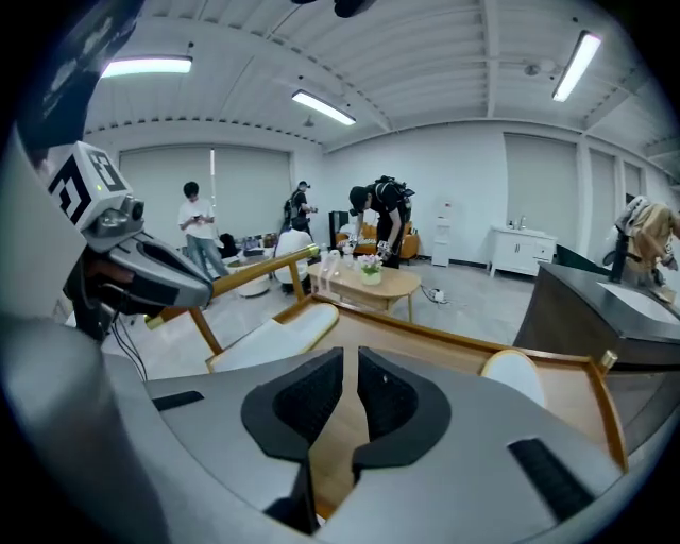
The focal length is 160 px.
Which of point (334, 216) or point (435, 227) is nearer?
point (435, 227)

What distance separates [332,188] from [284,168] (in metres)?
1.304

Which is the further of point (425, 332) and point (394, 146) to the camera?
point (394, 146)

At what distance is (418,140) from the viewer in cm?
242.6

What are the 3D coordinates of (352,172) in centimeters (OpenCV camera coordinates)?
(10.5, -235.8, 346.9)

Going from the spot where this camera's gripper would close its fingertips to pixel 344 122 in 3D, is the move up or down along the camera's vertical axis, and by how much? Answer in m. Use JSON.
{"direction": "up", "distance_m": 2.469}

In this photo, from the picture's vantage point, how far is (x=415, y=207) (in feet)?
9.532

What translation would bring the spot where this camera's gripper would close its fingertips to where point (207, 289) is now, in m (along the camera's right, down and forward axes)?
(-0.138, -0.035, 0.029)

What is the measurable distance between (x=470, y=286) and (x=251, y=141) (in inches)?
177.37

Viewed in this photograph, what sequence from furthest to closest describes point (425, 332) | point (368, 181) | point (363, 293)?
point (368, 181), point (363, 293), point (425, 332)

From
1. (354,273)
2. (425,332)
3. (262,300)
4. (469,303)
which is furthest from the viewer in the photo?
(262,300)

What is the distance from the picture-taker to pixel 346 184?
366.2 centimetres

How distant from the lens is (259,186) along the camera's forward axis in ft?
9.672

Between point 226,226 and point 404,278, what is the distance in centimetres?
329.6

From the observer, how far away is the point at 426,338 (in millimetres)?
265

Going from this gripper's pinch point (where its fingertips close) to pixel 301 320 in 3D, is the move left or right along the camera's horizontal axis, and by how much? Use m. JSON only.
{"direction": "left", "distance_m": 0.095}

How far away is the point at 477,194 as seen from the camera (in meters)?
2.160

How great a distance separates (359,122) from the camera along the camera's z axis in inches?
102.09

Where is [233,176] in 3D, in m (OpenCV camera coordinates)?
(-2.238, -1.861, 2.489)

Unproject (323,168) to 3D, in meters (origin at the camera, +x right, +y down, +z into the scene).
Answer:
(-0.640, -2.740, 3.810)

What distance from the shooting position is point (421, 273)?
2.398 meters

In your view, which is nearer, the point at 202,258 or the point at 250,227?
the point at 202,258

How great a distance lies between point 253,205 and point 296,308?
3504 mm

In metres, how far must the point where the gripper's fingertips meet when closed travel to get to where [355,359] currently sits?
0.171

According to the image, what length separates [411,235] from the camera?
291.7cm

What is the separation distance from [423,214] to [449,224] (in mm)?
619

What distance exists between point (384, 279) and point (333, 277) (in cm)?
37.3
